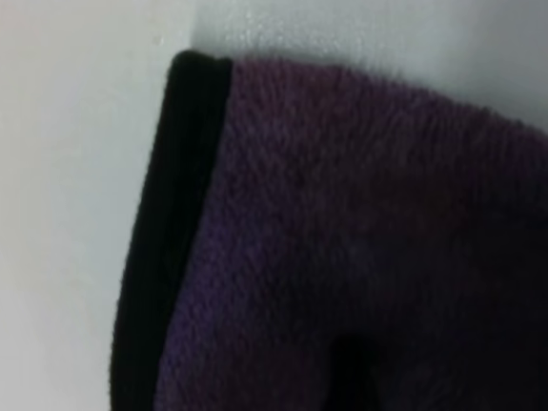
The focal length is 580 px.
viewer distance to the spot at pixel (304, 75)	11 cm.
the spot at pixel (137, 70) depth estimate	11 cm.
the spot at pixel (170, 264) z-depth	11 cm.
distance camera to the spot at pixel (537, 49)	10 cm.
